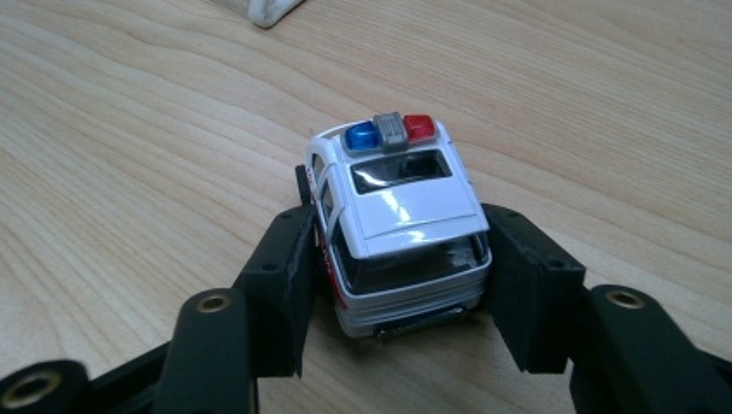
Operator: Depth to the spot at pixel (83, 25), please.
Robot: 17.4 cm
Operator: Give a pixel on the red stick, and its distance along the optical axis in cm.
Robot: This image doesn't seem to have a red stick in it.
